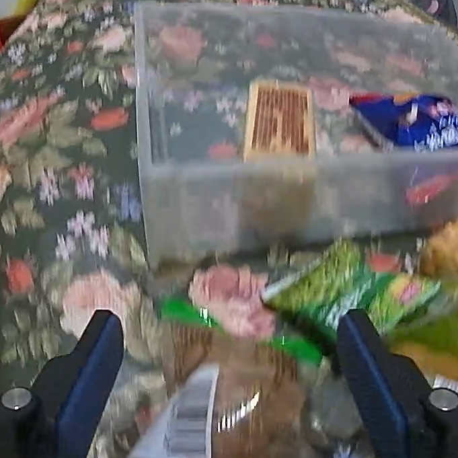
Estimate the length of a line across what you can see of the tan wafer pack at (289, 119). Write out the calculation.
Physical size ≈ 3.7 cm
Endpoints: (246, 121), (314, 118)
Size in the image = √((314 - 246)² + (121 - 118)²) = 68 px
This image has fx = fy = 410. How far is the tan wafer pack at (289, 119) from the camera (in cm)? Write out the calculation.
Distance from the camera = focal length · physical size / size in the image = 410 · 3.7 / 68 = 22.3 cm
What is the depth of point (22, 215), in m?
0.22
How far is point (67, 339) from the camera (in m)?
0.18
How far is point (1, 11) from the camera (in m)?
1.15
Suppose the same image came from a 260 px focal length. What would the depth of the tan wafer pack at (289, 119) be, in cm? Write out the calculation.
Distance from the camera = focal length · physical size / size in the image = 260 · 3.7 / 68 = 14.1 cm
